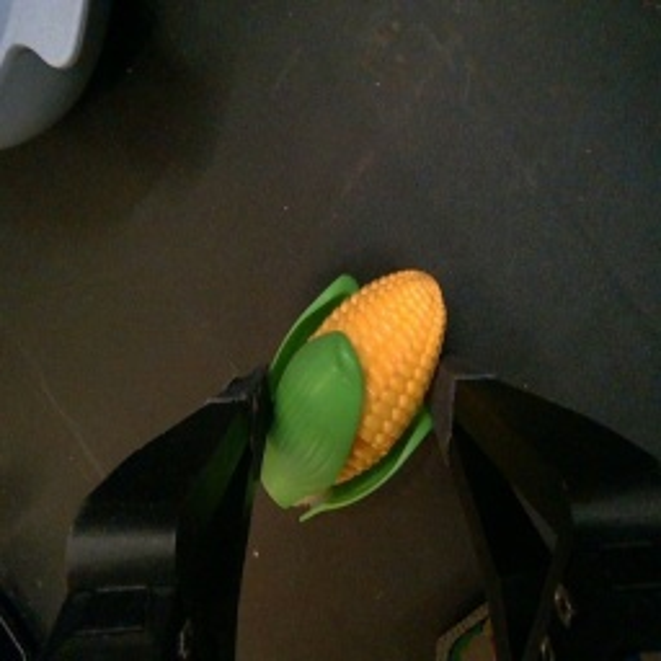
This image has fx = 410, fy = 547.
Q: I want to know how far the matt black table near 515,158 is from the camera. Tell me briefly.
A: Somewhere near 14.7 cm.
Q: how far away is the surface at 254,148 from the camera in this shot
Tell me briefly.
A: Its depth is about 17.1 cm.
Q: Is the surface at 468,228 nearer the camera than the surface at 24,450 is? Reply YES or NO.
A: YES
Q: From this vantage point, how far off is the surface at 564,360? Tell me briefly.
A: Approximately 15.1 cm.
Q: Along the viewing direction, how far away is the surface at 244,228? Tell me briefly.
A: Looks like 17.6 cm.
Q: Give me the depth of the surface at 109,308. Tell me briefly.
A: About 19.7 cm from the camera.
